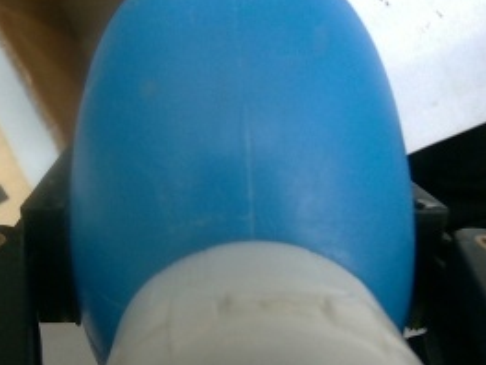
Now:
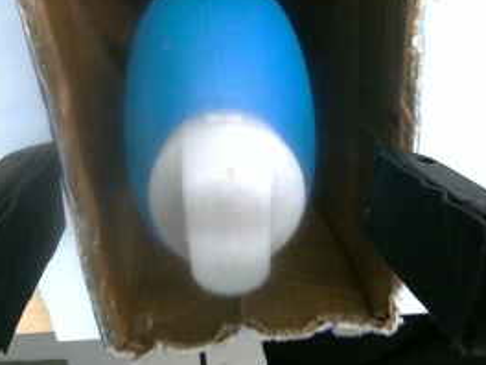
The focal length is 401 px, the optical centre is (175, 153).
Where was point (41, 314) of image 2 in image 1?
hidden
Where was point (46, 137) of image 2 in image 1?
[48, 137]
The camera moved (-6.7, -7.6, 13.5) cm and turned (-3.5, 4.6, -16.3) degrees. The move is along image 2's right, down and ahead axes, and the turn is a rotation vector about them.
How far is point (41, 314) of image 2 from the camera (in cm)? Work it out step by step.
In image 1: hidden, so can't triangulate
Depth by eye ≈ 34.5 cm
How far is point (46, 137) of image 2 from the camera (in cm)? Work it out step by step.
In image 1: (48, 137)
Lens distortion: small
Without the rotation = (48, 137) rotated by (3.5, -4.6, 16.3) degrees = (25, 71)
Parallax in y = 71 - 137 = -66 px
Pixels from centre = 71 - 153 = -82 px
Depth = (focal length * move down - pixels from centre * move ahead) / parallax = (401 * (-7.6) - (-82) * 13.5) / (-66) = (-3047.6 - (-1107)) / (-66) = -1940.6 / (-66) = 29.4 cm
